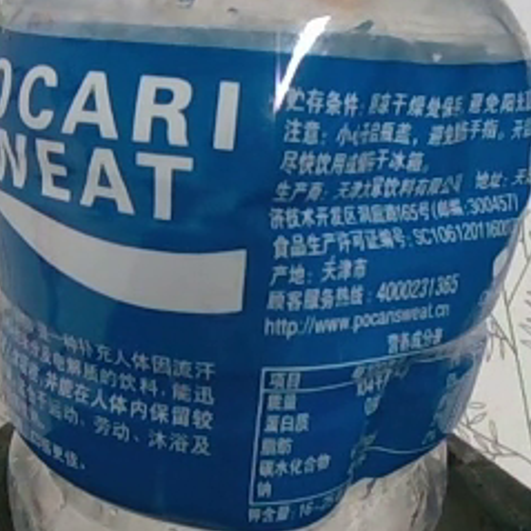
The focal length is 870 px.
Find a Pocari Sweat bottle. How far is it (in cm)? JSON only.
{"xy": [261, 105], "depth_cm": 7.0}
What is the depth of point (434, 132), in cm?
7.6
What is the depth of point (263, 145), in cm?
7.1
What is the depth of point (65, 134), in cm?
7.6
